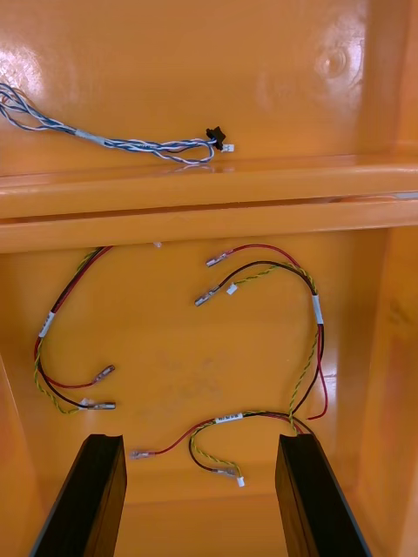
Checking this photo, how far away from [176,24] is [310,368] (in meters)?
0.262

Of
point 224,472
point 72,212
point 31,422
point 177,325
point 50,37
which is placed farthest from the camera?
point 224,472

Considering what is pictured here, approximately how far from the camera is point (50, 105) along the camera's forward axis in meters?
0.212

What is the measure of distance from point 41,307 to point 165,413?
13.5 cm

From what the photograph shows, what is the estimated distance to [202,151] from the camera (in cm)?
22.1

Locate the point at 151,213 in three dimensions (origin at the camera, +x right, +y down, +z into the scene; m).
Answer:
(-0.026, -0.033, 0.175)

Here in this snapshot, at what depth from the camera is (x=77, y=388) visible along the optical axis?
281 millimetres

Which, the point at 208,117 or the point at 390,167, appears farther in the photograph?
the point at 208,117

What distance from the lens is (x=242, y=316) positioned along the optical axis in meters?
0.267

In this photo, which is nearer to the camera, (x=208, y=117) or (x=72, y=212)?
(x=72, y=212)

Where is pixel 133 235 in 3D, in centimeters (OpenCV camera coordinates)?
(-3.5, -2.2, 17.8)

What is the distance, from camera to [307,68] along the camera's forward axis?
21.2 cm

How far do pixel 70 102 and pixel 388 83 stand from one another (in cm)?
20.3

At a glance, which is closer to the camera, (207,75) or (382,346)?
(207,75)

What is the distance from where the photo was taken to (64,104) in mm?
212

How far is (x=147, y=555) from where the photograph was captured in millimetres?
300

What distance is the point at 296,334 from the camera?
0.900 feet

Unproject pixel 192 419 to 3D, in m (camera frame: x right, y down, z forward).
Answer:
(-0.007, 0.122, 0.297)

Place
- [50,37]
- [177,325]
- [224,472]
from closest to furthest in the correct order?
1. [50,37]
2. [177,325]
3. [224,472]

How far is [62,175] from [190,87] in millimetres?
96

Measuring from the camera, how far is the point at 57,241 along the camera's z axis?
0.177 metres

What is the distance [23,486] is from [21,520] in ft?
0.084

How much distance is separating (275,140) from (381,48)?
0.274 feet
